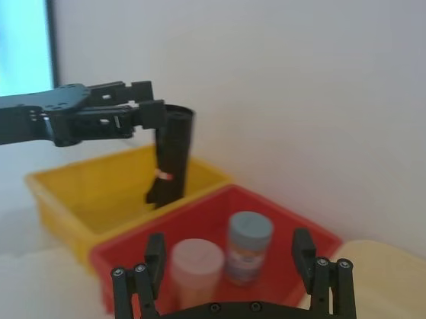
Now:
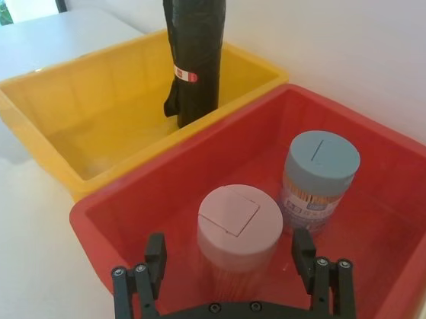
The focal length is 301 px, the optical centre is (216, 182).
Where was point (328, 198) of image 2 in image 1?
[254, 252]
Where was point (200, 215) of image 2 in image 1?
[175, 253]
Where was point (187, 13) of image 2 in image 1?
[169, 139]
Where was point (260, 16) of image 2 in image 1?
[214, 141]
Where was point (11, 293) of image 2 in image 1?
out of view
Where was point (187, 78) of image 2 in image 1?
[165, 177]
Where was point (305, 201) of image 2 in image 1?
[241, 255]
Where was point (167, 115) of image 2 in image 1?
[147, 202]
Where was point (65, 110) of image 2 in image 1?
[70, 195]
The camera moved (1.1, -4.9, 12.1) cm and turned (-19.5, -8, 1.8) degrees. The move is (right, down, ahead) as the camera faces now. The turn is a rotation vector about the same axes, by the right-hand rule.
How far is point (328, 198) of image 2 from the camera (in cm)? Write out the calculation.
In image 1: (254, 252)
Lens distortion: small
Without the rotation = (254, 252) rotated by (19.5, 8, -1.8) degrees = (298, 147)
Shift in y = 147 - 198 = -51 px
Pixels from centre = 147 - 182 = -35 px
Depth = (focal length × move down - pixels from centre × move ahead) / shift = (301 × (-4.9) - (-35) × 12.1) / (-51) = (-1474.9 - (-423.5)) / (-51) = -1051.4 / (-51) = 20.6 cm
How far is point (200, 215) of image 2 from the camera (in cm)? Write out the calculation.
In image 1: (175, 253)
Lens distortion: small
Without the rotation = (175, 253) rotated by (19.5, 8, -1.8) degrees = (219, 149)
Shift in y = 149 - 215 = -66 px
Pixels from centre = 149 - 182 = -33 px
Depth = (focal length × move down - pixels from centre × move ahead) / shift = (301 × (-4.9) - (-33) × 12.1) / (-66) = (-1474.9 - (-399.3)) / (-66) = -1075.6 / (-66) = 16.3 cm
